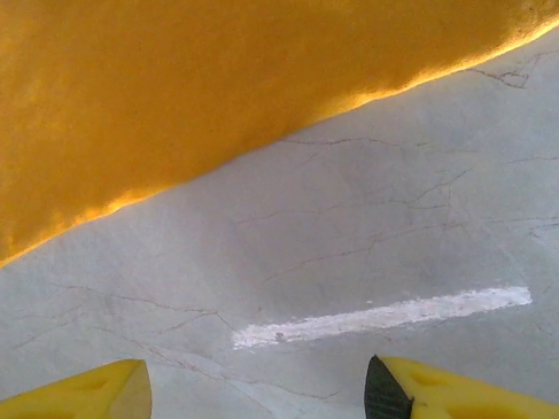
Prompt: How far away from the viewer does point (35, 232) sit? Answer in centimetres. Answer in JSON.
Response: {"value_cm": 23.1}

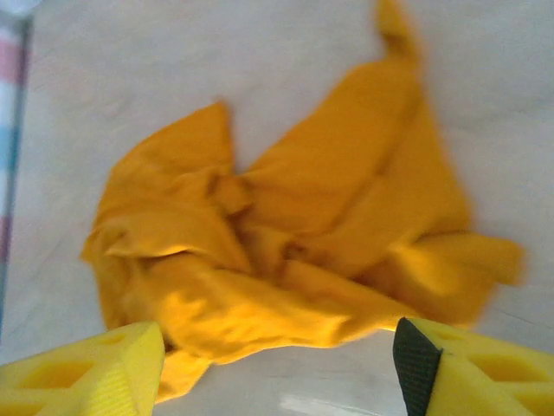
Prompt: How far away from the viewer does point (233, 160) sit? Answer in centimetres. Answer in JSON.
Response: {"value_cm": 34.9}

